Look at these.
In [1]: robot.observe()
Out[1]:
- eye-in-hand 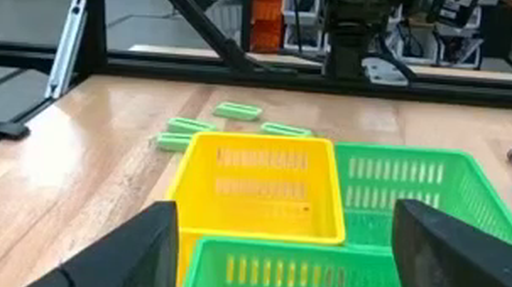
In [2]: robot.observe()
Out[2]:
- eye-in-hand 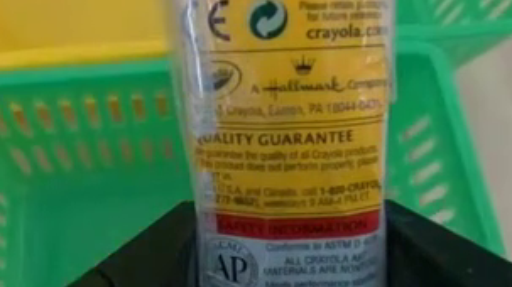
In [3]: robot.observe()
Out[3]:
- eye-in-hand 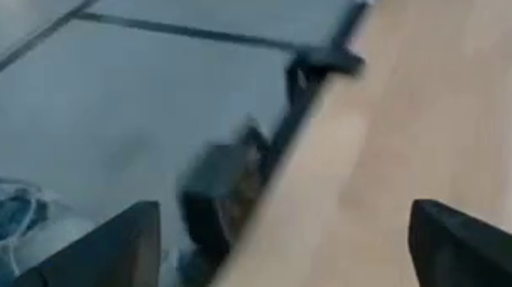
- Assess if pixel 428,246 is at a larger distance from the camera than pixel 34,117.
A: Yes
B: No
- B
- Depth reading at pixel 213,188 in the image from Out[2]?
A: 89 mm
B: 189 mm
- A
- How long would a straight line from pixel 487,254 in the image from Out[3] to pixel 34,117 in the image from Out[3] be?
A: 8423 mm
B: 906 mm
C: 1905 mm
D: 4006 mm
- C
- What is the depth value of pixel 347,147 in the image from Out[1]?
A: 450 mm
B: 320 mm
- A
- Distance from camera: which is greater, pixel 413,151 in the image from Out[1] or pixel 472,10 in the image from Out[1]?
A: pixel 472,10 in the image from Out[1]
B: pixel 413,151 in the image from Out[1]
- A
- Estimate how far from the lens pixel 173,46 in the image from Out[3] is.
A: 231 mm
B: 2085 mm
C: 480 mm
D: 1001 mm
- B
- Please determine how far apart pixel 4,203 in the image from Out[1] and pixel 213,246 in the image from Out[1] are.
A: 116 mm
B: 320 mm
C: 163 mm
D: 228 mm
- D
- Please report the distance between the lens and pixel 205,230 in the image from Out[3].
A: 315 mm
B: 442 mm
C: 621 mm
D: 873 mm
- A
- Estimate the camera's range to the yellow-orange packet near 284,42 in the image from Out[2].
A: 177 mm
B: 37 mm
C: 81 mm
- C
